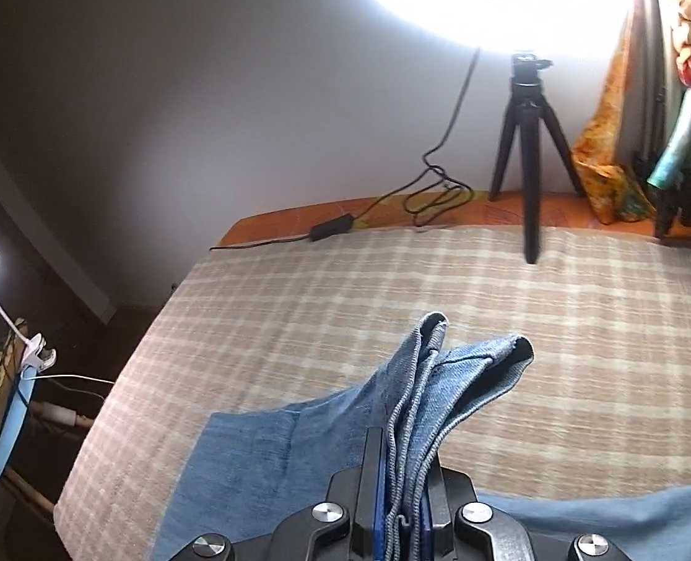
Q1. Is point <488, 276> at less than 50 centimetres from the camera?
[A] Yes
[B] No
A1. A

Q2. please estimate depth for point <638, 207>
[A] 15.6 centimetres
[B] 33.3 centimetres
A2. B

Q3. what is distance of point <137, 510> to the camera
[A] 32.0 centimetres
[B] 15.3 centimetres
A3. A

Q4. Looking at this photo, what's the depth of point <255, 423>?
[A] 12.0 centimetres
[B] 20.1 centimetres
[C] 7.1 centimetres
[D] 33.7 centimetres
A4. D

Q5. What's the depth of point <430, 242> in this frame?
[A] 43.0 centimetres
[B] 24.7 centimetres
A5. A

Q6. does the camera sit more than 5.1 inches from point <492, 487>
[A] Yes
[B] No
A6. A

